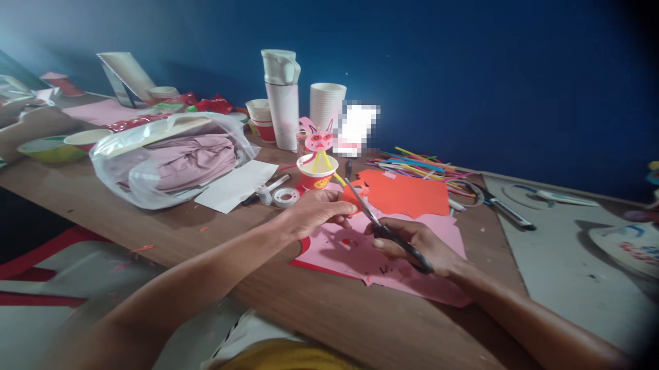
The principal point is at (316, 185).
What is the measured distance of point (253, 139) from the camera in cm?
50.1

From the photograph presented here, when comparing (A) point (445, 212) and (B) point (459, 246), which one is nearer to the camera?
(B) point (459, 246)

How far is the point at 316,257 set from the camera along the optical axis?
246mm

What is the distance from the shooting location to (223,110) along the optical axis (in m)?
0.497

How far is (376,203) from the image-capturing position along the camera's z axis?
1.074 feet

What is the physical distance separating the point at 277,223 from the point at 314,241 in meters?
0.112

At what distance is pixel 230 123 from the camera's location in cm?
34.9

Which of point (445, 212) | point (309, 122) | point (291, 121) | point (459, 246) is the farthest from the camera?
point (291, 121)

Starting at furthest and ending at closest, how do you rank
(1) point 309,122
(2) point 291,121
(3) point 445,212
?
(2) point 291,121 → (3) point 445,212 → (1) point 309,122

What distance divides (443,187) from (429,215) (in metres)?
0.103

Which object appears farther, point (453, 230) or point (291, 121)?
point (291, 121)

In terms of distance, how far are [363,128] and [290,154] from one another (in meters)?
0.208

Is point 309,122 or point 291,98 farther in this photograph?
point 291,98

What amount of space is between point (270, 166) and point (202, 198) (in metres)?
0.163

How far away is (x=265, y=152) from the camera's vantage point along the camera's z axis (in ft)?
1.478

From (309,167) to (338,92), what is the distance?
8.57 inches

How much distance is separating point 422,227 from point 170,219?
406mm

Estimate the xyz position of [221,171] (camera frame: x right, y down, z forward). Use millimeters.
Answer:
(-201, -39, 343)

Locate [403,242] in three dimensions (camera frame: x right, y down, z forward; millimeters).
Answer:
(100, 87, 183)

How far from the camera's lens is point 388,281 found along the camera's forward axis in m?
0.226

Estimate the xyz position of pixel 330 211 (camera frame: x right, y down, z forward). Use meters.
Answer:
(0.017, 0.041, 0.187)

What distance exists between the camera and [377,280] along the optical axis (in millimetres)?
225

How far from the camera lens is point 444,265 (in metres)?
0.173
